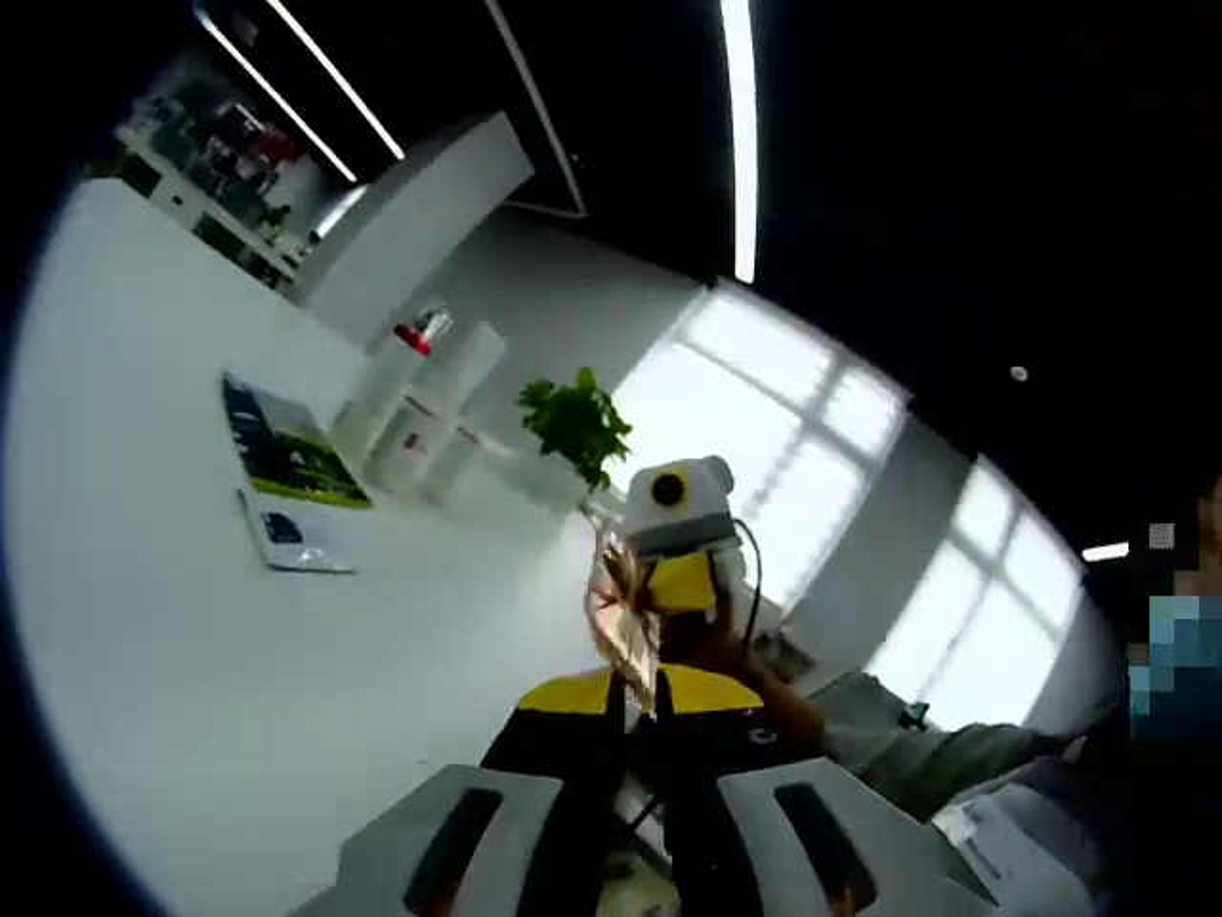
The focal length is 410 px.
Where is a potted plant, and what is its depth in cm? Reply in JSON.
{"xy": [575, 419], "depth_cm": 105.8}
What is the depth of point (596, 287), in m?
2.891
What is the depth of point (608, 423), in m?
1.156
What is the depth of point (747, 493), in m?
2.394
